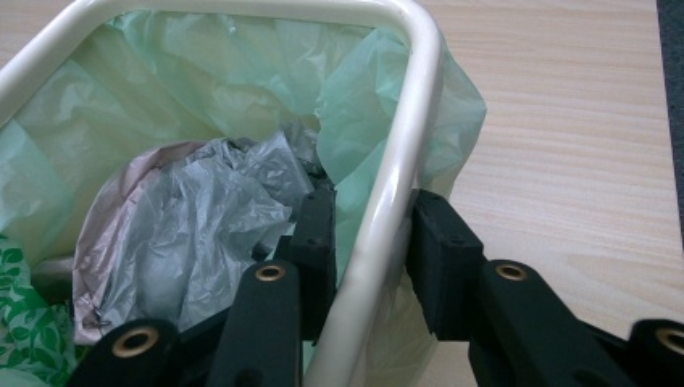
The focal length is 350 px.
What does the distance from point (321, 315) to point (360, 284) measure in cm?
1.0

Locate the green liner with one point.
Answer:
(241, 73)

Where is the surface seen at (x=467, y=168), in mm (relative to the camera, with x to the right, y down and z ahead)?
(88, -17, 244)

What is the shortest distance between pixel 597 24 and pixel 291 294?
350 mm

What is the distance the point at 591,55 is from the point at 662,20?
64 mm

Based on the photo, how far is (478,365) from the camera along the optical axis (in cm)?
6.7

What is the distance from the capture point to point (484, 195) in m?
0.232

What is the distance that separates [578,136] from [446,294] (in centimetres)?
23.0

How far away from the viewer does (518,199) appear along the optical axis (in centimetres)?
22.7

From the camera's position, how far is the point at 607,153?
23.2 cm

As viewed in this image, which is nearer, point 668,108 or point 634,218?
point 634,218

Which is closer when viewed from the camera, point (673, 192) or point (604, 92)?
point (673, 192)

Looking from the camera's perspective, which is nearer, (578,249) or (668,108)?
(578,249)

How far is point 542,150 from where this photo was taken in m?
0.240

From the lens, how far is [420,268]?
8.1 cm

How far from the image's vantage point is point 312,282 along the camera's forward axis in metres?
0.072

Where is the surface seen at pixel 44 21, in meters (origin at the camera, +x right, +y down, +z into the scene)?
(-0.383, -0.221, 0.450)

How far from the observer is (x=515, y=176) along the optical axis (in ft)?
0.771
